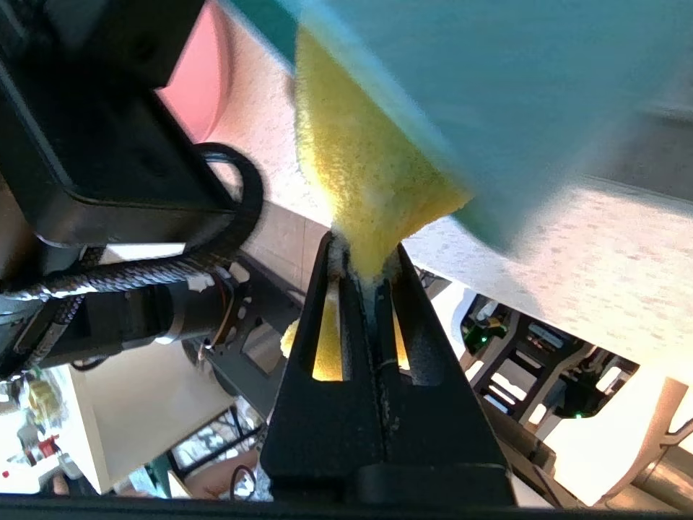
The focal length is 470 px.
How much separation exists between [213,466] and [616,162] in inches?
89.81

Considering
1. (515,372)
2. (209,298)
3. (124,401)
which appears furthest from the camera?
(124,401)

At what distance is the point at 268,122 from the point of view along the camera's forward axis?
0.439 metres

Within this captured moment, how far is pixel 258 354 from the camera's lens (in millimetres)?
573

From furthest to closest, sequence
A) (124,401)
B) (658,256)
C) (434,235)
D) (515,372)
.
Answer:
(124,401), (515,372), (434,235), (658,256)

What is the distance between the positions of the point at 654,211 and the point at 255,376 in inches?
17.58

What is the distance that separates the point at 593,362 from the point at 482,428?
1187 millimetres

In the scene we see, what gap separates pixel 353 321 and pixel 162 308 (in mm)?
452

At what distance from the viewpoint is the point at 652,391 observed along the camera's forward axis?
960 mm

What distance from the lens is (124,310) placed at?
456mm

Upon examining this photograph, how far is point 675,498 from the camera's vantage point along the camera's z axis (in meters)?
1.088

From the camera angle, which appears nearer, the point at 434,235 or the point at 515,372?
the point at 434,235

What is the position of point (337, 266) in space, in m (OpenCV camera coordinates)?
(-0.002, 0.002, 0.106)

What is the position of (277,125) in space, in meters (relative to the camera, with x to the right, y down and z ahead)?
(-0.066, -0.125, 0.432)

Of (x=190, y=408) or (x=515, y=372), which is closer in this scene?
(x=515, y=372)

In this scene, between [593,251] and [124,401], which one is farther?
[124,401]

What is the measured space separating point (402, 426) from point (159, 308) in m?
0.470

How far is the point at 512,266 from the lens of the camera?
0.336 m

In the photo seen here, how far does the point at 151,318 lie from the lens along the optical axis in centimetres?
48.5

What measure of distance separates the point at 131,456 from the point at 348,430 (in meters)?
1.923

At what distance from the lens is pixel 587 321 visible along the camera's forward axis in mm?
317

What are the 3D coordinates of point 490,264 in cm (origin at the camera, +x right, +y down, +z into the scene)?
(10.3, 0.4, 34.5)

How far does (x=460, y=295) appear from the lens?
1.130 m
